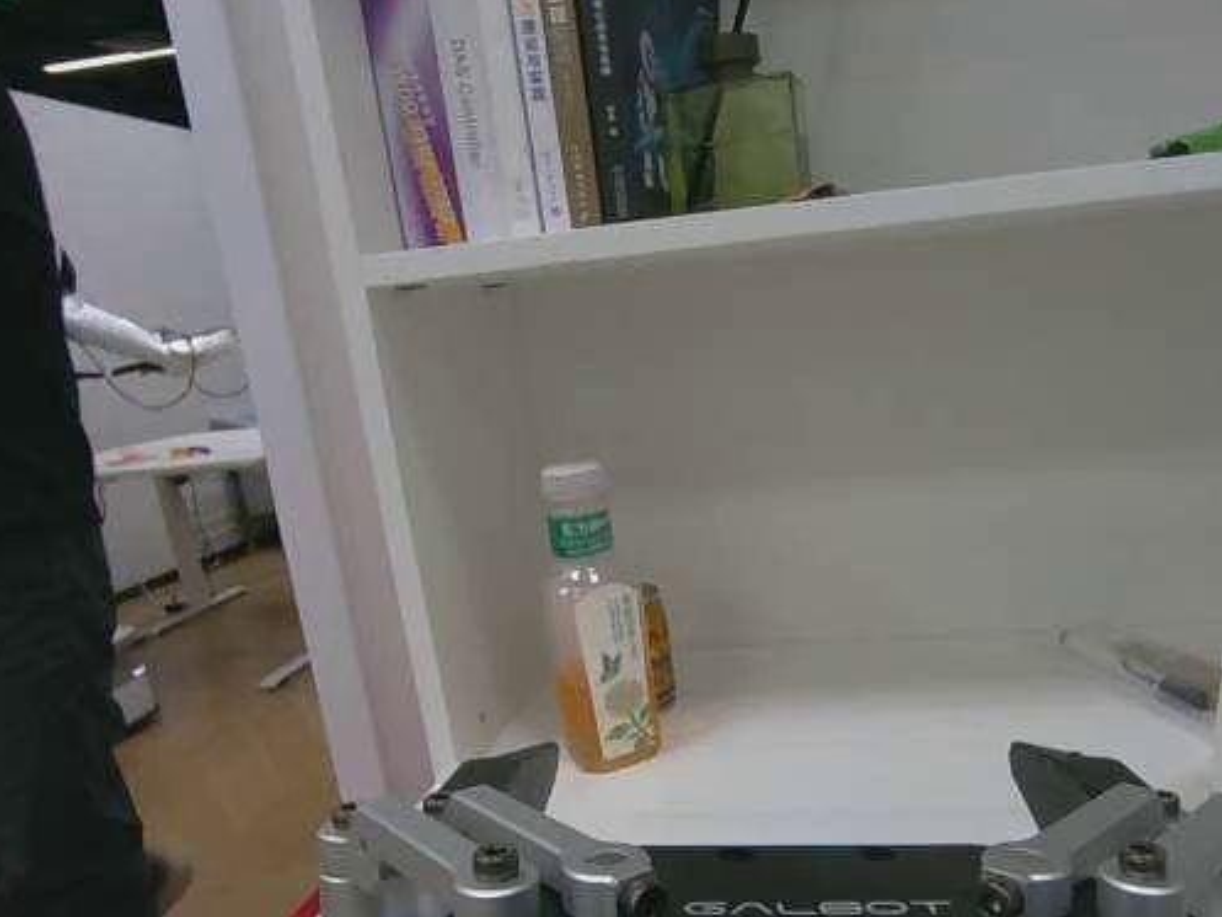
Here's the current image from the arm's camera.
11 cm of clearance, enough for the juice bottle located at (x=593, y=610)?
yes
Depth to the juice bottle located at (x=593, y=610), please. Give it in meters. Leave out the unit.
0.619
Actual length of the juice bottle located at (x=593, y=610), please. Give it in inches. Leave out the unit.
8.0
